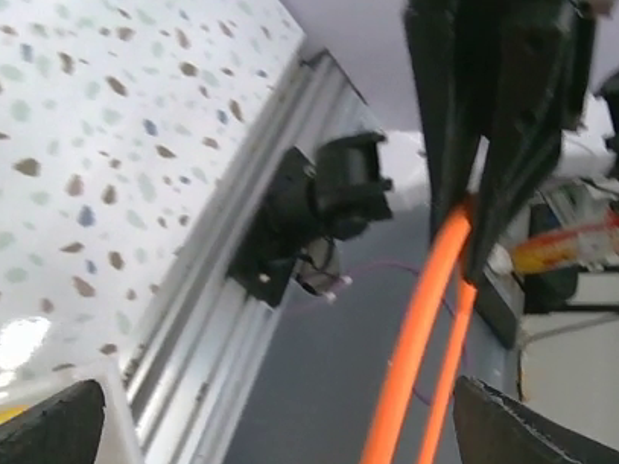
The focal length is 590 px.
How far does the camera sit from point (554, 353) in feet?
9.050

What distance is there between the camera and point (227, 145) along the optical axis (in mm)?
639

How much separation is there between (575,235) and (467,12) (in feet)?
3.017

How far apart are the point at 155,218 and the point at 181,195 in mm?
43

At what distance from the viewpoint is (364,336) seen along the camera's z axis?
0.708 meters

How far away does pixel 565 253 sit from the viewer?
1069 mm

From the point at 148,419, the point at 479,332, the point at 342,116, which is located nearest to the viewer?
the point at 148,419

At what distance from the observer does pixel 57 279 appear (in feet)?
1.474

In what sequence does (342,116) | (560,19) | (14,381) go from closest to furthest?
(560,19)
(14,381)
(342,116)

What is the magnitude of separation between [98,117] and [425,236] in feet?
1.720

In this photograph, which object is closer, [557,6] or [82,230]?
[557,6]

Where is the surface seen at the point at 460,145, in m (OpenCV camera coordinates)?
(0.066, -0.038, 0.266)

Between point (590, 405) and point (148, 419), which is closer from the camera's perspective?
point (148, 419)

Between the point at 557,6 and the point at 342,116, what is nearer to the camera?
the point at 557,6

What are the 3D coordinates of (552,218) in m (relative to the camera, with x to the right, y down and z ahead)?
(0.575, -0.031, 1.403)

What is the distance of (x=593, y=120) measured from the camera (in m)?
0.495

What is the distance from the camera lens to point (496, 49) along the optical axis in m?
0.245

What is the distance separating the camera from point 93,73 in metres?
0.538

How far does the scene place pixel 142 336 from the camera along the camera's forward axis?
48.8 centimetres

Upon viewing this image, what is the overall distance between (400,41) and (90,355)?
57.0 cm

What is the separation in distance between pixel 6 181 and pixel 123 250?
0.340 ft

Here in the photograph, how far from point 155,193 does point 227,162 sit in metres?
0.107

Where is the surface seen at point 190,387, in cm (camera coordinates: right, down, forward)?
(-10.3, 13.5, 50.6)
